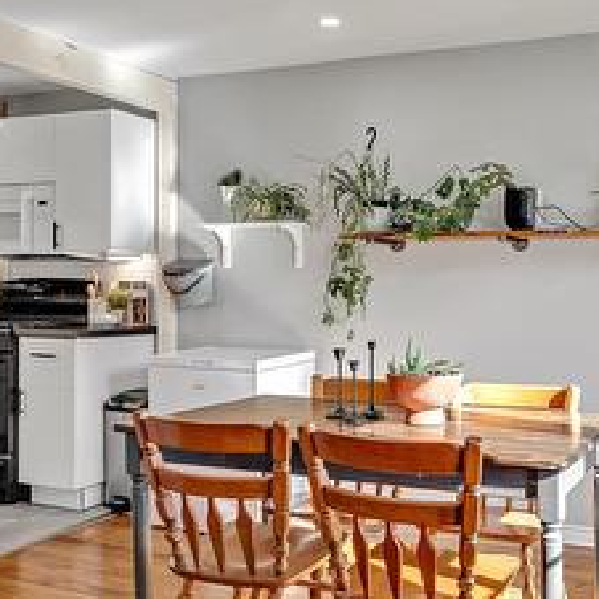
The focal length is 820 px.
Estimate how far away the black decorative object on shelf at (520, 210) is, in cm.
372.5
